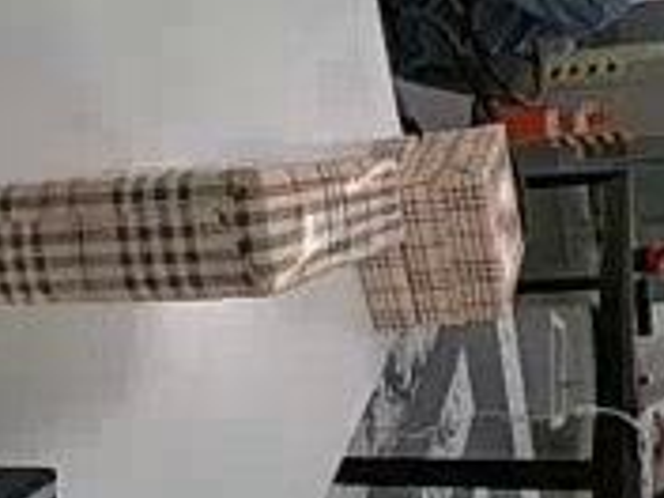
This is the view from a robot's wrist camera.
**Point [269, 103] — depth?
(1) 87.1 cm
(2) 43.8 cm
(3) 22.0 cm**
(2) 43.8 cm

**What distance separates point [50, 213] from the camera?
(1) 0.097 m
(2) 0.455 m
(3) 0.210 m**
(3) 0.210 m

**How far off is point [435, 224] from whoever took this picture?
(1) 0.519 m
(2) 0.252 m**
(1) 0.519 m

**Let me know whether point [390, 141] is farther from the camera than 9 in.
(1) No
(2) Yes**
(2) Yes

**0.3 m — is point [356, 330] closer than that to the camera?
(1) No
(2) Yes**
(1) No

